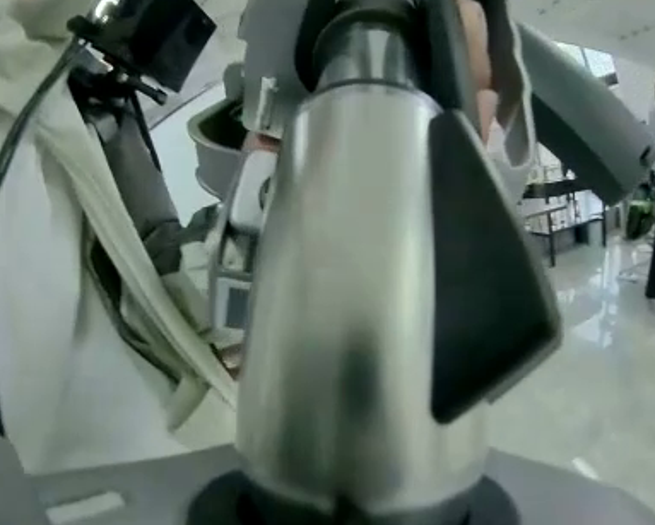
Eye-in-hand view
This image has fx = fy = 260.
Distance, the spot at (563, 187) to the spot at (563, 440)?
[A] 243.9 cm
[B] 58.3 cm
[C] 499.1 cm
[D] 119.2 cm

A

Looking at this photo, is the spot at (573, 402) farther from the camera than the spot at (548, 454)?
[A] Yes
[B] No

A

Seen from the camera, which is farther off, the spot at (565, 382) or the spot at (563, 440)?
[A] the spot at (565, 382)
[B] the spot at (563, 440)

A

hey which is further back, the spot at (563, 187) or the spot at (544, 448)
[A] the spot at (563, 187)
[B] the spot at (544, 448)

A

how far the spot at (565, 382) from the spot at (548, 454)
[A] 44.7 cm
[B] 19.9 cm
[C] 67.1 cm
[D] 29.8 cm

A

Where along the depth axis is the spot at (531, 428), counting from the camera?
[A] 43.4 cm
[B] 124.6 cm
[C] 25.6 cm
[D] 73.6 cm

D

